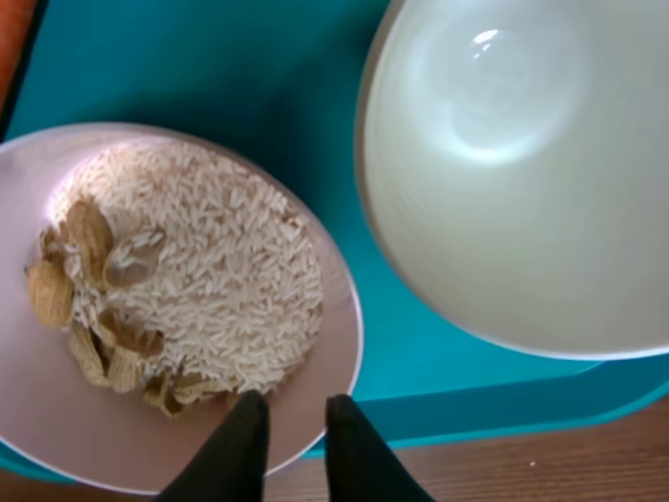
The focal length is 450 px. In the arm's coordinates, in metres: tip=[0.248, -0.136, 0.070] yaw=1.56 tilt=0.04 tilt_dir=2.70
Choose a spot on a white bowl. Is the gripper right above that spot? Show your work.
White bowl: at (549, 148)
Where the gripper would land: (292, 290)
Gap right in the picture ~ 0.074 m
Gap up in the picture ~ 0.045 m
Picture right, in the arm's axes = (cos(yaw), sin(yaw)) = (cos(1.56), sin(1.56)) = (0.011, 1.000)
Picture up, in the arm's axes = (-sin(yaw), cos(yaw)) = (-1.000, 0.011)
Move = gap right * picture right + gap up * picture up = 0.074 * (0.011, 1.000) + 0.045 * (-1.000, 0.011) = (-0.044, 0.074) m
Goal = tip + move = (0.248, -0.136) + (-0.044, 0.074) = (0.204, -0.062) m
Distance to move = sqrt((-0.044)**2 + 0.074**2) = 0.086 m
Lined up (within 0.02 m)? 0.086 >= 0.02, so no
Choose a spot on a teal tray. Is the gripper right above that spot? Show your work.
Teal tray: at (236, 71)
Where the gripper would land: (292, 290)
Gap right in the picture ~ -0.018 m
Gap up in the picture ~ 0.064 m
Picture right, in the arm's axes = (cos(yaw), sin(yaw)) = (cos(1.56), sin(1.56)) = (0.011, 1.000)
Picture up, in the arm's axes = (-sin(yaw), cos(yaw)) = (-1.000, 0.011)
Move = gap right * picture right + gap up * picture up = -0.018 * (0.011, 1.000) + 0.064 * (-1.000, 0.011) = (-0.064, -0.017) m
Goal = tip + move = (0.248, -0.136) + (-0.064, -0.017) = (0.184, -0.153) m
Distance to move = sqrt((-0.064)**2 + (-0.017)**2) = 0.066 m
Lined up (within 0.02 m)? 0.066 >= 0.02, so no
